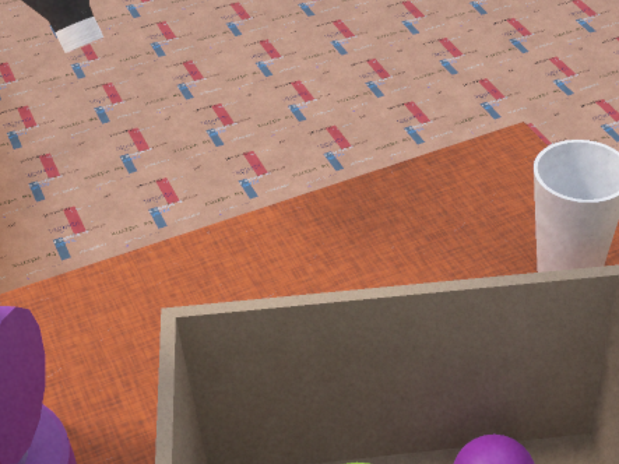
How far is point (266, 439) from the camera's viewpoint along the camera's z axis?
78.8 cm

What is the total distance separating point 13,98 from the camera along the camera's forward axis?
8.640 ft

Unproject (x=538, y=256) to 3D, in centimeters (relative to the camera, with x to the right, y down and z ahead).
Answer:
(19.3, 2.1, 92.5)

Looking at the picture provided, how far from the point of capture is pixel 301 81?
103.26 inches

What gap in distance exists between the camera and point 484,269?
0.952 m

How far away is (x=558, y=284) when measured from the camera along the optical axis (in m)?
0.702

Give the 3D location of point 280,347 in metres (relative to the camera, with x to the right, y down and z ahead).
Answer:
(-0.019, 0.075, 0.724)

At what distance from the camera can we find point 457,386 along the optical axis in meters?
0.764

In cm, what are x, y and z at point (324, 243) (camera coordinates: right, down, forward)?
(1.4, 1.1, 98.9)

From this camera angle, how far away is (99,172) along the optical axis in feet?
7.924

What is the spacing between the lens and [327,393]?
0.759 meters

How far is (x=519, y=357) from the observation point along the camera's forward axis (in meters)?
0.748
